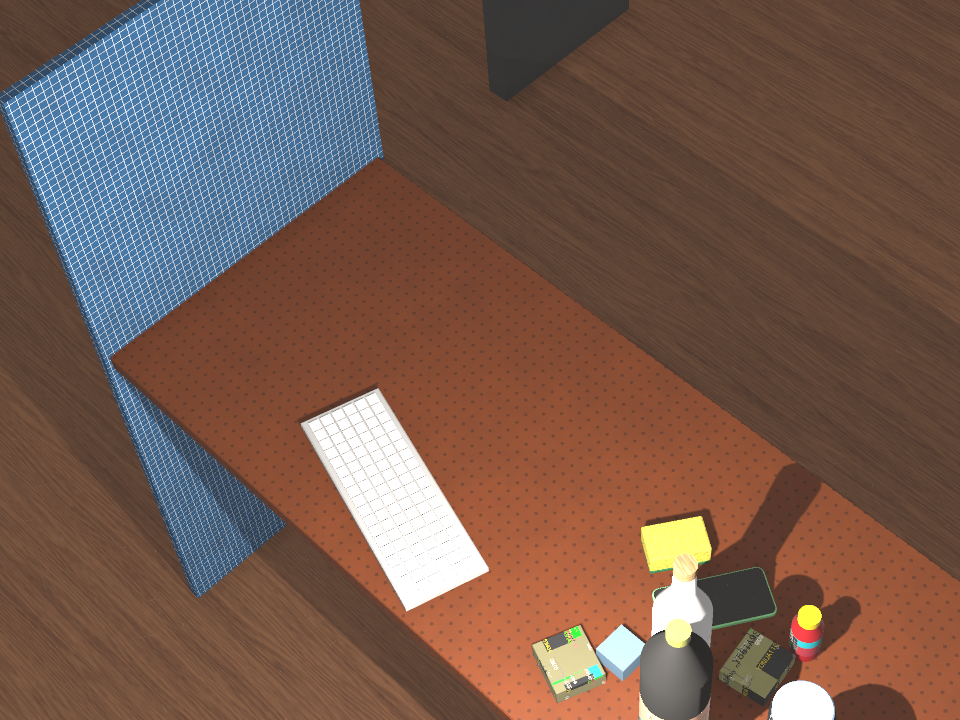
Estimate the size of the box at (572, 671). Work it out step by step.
True size ≈ 8.4 cm
Edges: (555, 635), (582, 691)
Size in pixels = sqrt((582 - 555)^2 + (691 - 635)^2) = 62 px
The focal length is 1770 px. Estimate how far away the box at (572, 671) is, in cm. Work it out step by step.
Distance = focal length * true size / size in pixels = 1770 * 8.4 / 62 = 239.8 cm
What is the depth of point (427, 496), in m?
2.545
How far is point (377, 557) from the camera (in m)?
2.495
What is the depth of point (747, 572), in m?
2.448
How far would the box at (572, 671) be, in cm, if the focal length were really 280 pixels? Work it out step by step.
Distance = focal length * true size / size in pixels = 280 * 8.4 / 62 = 37.9 cm
